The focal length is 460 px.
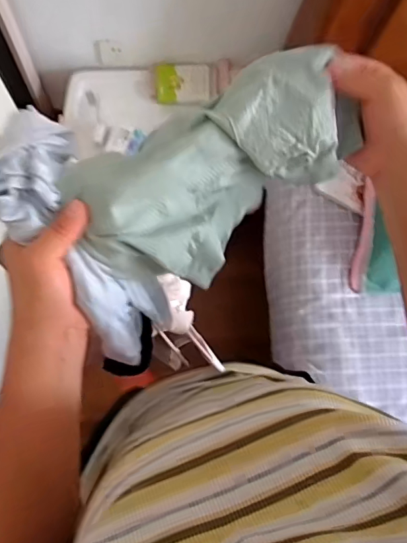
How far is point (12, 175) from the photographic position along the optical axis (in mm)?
322

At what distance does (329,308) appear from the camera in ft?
3.408

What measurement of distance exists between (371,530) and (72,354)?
0.238 metres

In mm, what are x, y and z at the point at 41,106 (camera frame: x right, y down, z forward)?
(-488, -499, 1390)

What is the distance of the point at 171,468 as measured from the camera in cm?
27.5

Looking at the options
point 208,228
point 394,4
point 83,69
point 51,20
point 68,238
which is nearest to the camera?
point 68,238

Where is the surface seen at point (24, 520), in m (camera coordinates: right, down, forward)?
(-0.133, 0.184, 0.336)

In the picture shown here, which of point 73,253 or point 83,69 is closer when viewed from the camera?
point 73,253

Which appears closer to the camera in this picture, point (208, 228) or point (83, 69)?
point (208, 228)

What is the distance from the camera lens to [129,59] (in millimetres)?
1269

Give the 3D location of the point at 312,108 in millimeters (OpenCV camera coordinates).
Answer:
(88, -131, 371)

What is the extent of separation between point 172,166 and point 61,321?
145mm

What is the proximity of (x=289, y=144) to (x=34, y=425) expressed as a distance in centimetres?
29.3

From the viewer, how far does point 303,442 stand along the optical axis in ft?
0.902

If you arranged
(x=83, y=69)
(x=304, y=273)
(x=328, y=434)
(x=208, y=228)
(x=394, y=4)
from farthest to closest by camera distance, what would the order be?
(x=83, y=69) > (x=304, y=273) > (x=394, y=4) > (x=208, y=228) > (x=328, y=434)

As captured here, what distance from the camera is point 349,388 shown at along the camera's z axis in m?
1.019

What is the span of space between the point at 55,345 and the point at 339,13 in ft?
2.864

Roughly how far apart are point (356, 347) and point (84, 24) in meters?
1.047

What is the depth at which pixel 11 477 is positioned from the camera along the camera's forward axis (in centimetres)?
34.3

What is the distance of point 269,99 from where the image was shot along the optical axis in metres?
0.370

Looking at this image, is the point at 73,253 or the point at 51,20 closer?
the point at 73,253

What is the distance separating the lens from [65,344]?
0.352 meters

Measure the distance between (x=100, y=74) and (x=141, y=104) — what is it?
177mm
